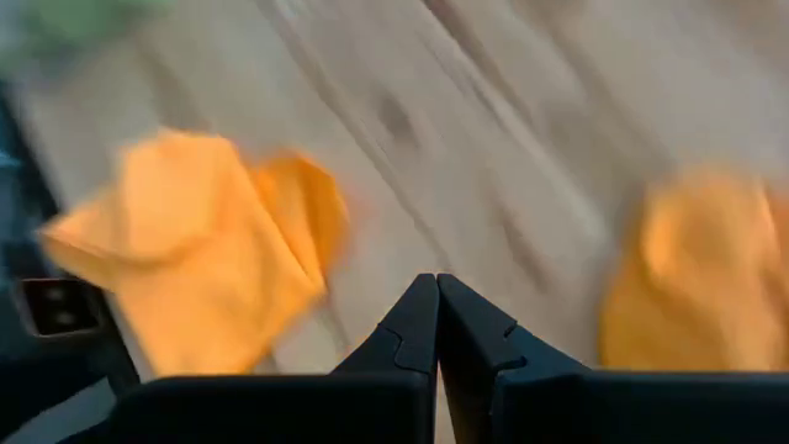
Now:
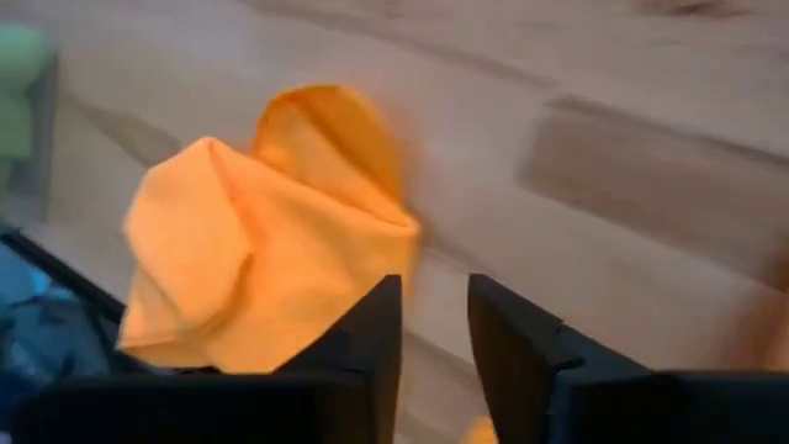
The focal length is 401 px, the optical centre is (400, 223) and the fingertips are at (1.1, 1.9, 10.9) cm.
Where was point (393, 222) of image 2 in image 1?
[311, 279]
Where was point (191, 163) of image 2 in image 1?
[203, 149]
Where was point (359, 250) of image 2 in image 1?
[278, 281]
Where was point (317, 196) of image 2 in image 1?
[276, 233]
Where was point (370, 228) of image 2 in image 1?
[294, 272]
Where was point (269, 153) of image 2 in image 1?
[264, 183]
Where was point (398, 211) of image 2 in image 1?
[319, 276]
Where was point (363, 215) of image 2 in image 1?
[295, 262]
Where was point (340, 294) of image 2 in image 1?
[245, 302]
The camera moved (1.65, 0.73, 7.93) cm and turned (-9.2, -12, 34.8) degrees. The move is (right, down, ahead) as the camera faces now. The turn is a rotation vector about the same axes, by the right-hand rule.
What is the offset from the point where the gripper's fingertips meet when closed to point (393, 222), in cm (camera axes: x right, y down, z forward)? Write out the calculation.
Same point in image 1: (311, 279)
Lens distortion: small
Corrected for the turn = (311, 279) rotated by (9.2, 12, -34.8) degrees = (420, 232)
Disparity in x = 420 - 393 = 27 px
Pixels from centre = 420 - 400 = 20 px
Depth = (focal length × move right - pixels from centre × move ahead) / disparity = (401 × 1.65 - 20 × 7.93) / 27 = (661.65 - 158.6) / 27 = 503.05 / 27 = 18.6 cm
Right of the camera = (x - centre x) × depth / focal length = (393 - 400) × 18.6 / 401 = -0.3 cm
Down from the camera = (y - centre y) × depth / focal length = (222 - 223) × 18.6 / 401 = 0.0 cm
From the fingertips = (right, down, depth) - fingertips = (-0.3, 0.0, 18.6) - (1.1, 1.9, 10.9) = (-1.4, -1.9, 7.7) cm
Would the fingertips close on that exact spot? no
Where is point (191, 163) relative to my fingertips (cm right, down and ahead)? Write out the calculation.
Same point in image 1: (203, 149)
Lens distortion: small
Corrected for the turn = (203, 149) rotated by (9.2, 12, -34.8) degrees = (268, 189)
Disparity in x = 268 - 191 = 77 px
Pixels from centre = 268 - 400 = -132 px
Depth = (focal length × move right - pixels from centre × move ahead) / disparity = (401 × 1.65 - (-132) × 7.93) / 77 = (661.65 - (-1046.76)) / 77 = 1708.41 / 77 = 22.2 cm
Right of the camera ≈ -11.7 cm
Down from the camera ≈ -3.4 cm
From the fingertips = (right, down, depth) - fingertips = (-11.7, -3.4, 22.2) - (1.1, 1.9, 10.9) = (-12.8, -5.3, 11.3) cm
Would the fingertips close on that exact spot? no
